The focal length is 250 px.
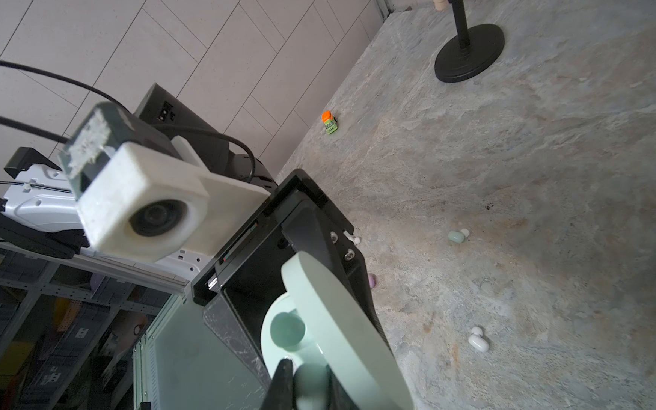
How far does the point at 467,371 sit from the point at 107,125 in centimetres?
40.5

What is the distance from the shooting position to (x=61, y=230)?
0.289 m

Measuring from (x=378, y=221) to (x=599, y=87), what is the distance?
0.340m

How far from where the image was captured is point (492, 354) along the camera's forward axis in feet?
1.015

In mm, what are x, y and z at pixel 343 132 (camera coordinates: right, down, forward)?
(35, -168, 669)

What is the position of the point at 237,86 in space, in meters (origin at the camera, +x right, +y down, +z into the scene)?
(-0.244, -0.291, 0.682)

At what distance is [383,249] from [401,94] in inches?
13.85

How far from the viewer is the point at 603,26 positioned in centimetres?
43.2

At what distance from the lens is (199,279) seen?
5.83 inches

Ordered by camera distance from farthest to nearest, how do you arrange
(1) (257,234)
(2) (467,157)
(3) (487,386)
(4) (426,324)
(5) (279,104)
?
(5) (279,104), (2) (467,157), (4) (426,324), (3) (487,386), (1) (257,234)

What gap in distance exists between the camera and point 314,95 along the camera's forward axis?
815mm

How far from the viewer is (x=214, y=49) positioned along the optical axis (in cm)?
62.5

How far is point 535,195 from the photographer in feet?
1.213

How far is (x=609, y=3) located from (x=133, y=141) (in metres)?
0.653

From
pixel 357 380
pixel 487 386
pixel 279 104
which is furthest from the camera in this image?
pixel 279 104

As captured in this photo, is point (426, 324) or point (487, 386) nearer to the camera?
point (487, 386)

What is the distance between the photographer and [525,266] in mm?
337

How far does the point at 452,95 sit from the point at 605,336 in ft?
1.352

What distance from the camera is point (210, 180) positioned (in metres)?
0.112

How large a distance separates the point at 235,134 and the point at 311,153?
226mm

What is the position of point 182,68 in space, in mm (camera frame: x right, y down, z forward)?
(-347, -300, 599)

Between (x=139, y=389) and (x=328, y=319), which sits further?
(x=139, y=389)

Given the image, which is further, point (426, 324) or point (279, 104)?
point (279, 104)
